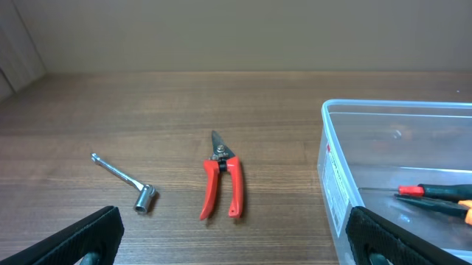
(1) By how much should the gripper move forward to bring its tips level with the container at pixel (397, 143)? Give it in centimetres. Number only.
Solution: 20.4
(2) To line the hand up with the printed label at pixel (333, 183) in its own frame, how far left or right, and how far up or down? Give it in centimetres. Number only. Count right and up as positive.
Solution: (9.0, -6.7)
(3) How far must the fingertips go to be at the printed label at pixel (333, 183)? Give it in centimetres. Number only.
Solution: 15.6
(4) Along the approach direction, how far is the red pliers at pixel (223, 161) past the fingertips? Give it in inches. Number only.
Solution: 8.5
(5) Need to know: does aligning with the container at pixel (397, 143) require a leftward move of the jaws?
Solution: No
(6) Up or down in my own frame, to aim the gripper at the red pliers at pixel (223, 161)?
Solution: down
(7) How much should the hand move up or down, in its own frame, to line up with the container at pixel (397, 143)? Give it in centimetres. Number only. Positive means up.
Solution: -7.7
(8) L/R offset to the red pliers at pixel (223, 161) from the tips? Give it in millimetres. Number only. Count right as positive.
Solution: -19
